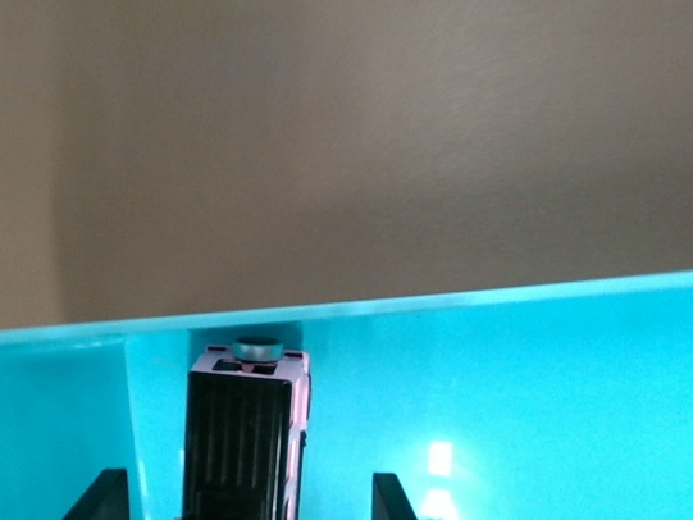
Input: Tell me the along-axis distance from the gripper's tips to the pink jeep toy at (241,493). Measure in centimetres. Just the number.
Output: 2.5
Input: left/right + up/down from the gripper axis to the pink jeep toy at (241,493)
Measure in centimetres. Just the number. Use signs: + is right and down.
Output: (-0.6, 1.4)
